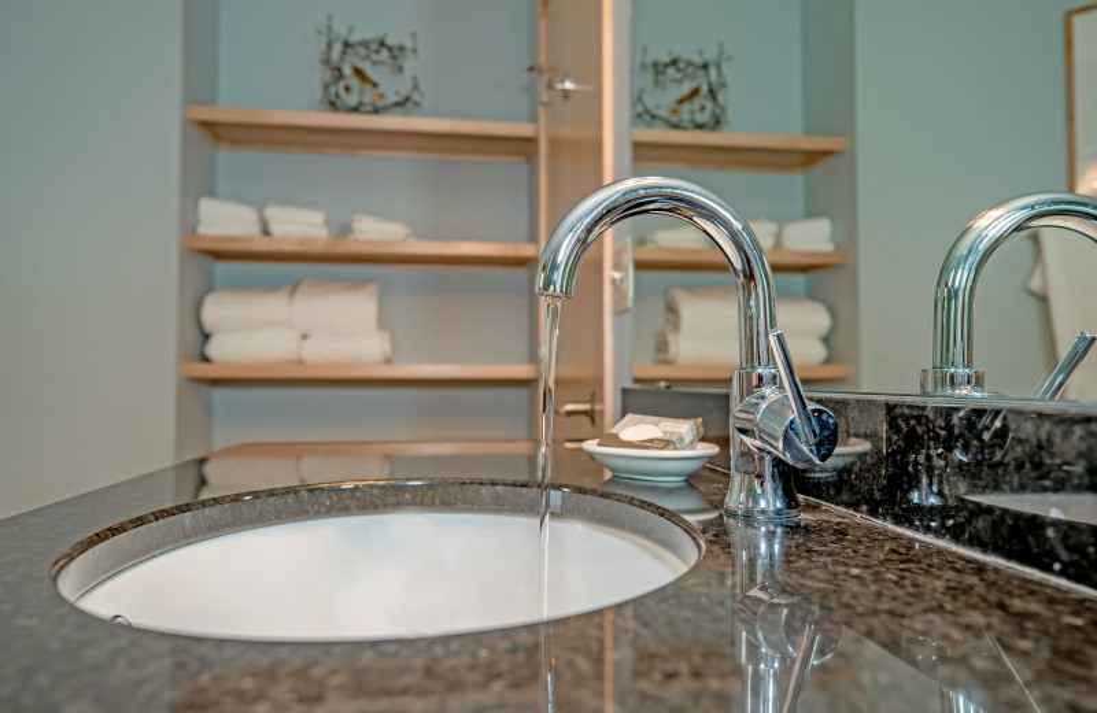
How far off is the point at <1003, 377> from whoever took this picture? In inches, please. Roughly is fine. Approximately 24 inches.
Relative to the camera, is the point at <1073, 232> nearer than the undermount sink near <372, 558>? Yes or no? Yes.
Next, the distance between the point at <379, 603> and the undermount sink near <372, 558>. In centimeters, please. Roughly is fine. Approximately 4 centimeters.
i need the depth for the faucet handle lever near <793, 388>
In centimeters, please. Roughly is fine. Approximately 57 centimeters.
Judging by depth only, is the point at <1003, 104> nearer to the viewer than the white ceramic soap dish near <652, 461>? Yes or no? Yes.
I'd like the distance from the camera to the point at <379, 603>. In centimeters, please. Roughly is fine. Approximately 76 centimeters.
